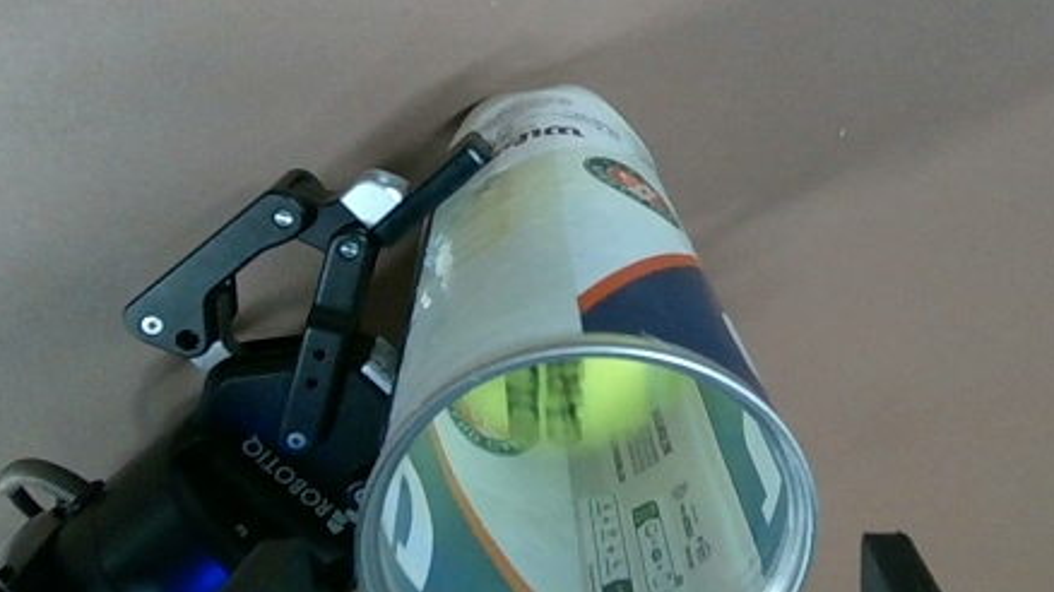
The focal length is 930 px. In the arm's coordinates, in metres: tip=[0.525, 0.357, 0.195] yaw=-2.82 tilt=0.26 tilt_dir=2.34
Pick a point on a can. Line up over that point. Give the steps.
Can: pixel (588, 523)
Spot straight below the gripper: (570, 367)
Gap right in the picture: about 0.002 m
Gap up in the picture: about -0.020 m
Picture right, in the arm's axes = (cos(yaw), sin(yaw)) = (cos(-2.82), sin(-2.82)) = (-0.949, -0.316)
Picture up, in the arm's axes = (-sin(yaw), cos(yaw)) = (0.316, -0.949)
Move = gap right * picture right + gap up * picture up = 0.002 * (-0.949, -0.316) + (-0.020) * (0.316, -0.949) = (-0.008, 0.018) m
Target = tip + move = (0.525, 0.357) + (-0.008, 0.018) = (0.517, 0.375) m
Distance to move = sqrt((-0.008)^2 + 0.018^2) = 0.01970 m
Already lined up (within 0.02 m)? 0.01970 < 0.02, so yes
